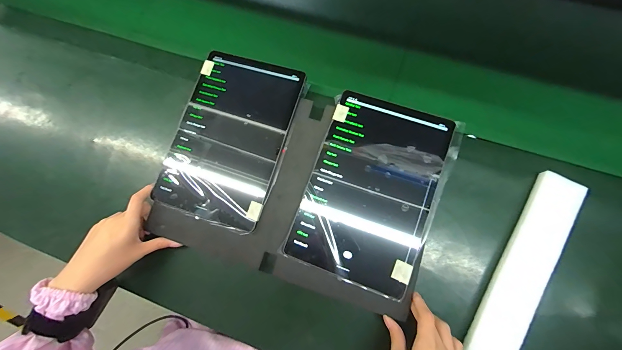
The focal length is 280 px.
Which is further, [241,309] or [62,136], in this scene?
[62,136]

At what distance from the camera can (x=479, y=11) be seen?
1.745ft

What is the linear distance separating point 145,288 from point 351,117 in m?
0.399

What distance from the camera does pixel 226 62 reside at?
44.8 cm

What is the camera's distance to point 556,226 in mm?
375

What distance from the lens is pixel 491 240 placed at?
38.6 cm

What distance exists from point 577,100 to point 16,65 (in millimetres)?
948

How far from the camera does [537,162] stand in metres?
0.399

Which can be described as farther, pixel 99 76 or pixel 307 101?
pixel 99 76

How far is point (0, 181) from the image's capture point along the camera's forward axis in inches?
17.97

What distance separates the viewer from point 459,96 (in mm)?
459

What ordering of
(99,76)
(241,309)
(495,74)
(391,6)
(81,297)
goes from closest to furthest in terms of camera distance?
(81,297)
(241,309)
(495,74)
(99,76)
(391,6)

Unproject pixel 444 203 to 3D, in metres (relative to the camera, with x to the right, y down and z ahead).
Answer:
(0.196, 0.042, 0.406)

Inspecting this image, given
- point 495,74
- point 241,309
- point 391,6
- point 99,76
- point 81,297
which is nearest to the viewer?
point 81,297

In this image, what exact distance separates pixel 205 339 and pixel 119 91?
438mm

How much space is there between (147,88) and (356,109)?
37.2 centimetres

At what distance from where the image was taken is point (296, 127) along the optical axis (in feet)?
1.405

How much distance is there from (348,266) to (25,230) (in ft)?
1.675

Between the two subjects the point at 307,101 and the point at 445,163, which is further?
the point at 307,101

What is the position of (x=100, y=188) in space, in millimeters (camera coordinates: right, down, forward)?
(-341, 22, 449)

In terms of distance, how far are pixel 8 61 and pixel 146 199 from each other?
1.350ft

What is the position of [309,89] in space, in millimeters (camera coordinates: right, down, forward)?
(-2, -143, 465)

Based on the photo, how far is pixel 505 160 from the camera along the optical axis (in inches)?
16.21
